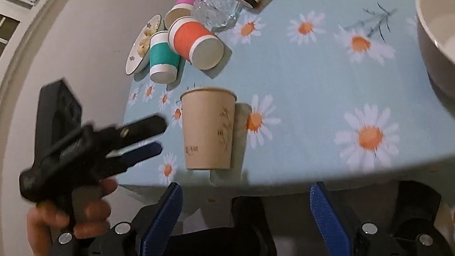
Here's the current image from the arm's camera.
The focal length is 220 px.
**Question:** Would the brown paper cup @ x=207, y=107 need a longer hook than the teal-sleeved cup @ x=164, y=61 to pull it in to the camera?
**Answer:** No

**Question:** With one ping from a sonar on the camera, would it pick up the echo off the brown paper cup @ x=207, y=107 before the one off the teal-sleeved cup @ x=164, y=61?
**Answer:** Yes

**Question:** If y increases upward from the bottom of the image, is the y of the brown paper cup @ x=207, y=107 minus the y of the teal-sleeved cup @ x=164, y=61 positive or negative?
**Answer:** Negative

